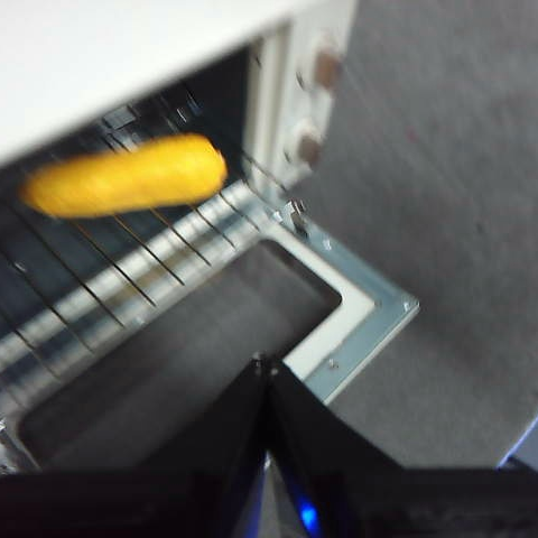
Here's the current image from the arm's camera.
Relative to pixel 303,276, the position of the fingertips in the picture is lower.
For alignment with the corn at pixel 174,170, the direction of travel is left.
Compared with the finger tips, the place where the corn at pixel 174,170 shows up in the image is higher.
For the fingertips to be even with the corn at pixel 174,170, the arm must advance 23.2 centimeters.
